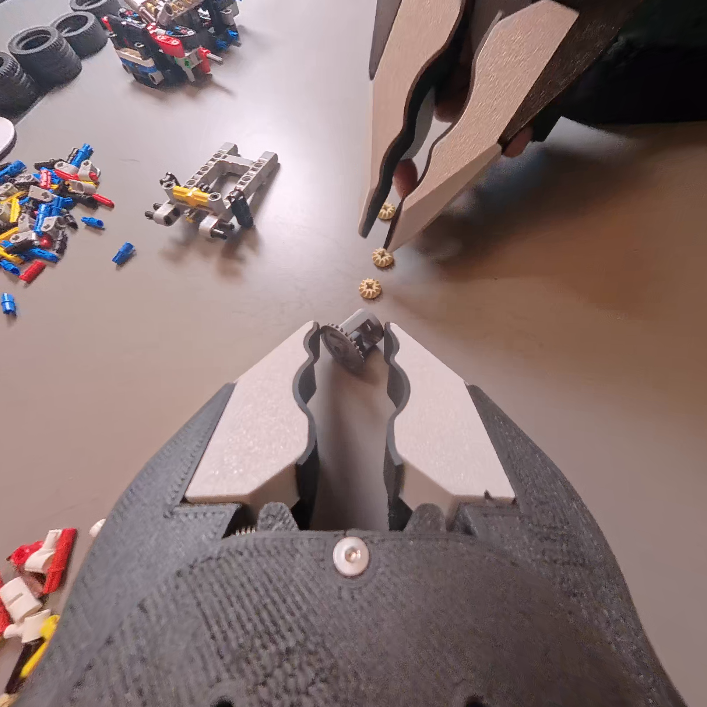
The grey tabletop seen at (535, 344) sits 15.9 centimeters from the camera.
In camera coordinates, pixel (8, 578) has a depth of 13.4 centimeters.
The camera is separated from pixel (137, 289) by 18.5 centimeters.
